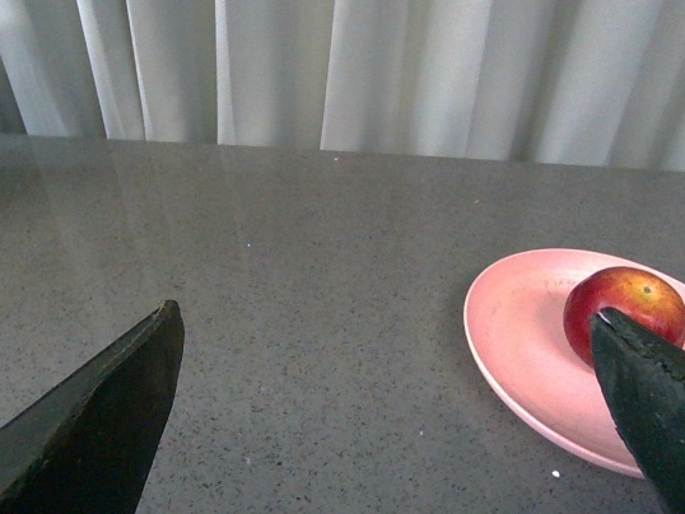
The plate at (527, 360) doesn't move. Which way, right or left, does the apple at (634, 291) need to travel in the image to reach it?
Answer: left
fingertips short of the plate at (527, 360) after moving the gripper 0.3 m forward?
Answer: no
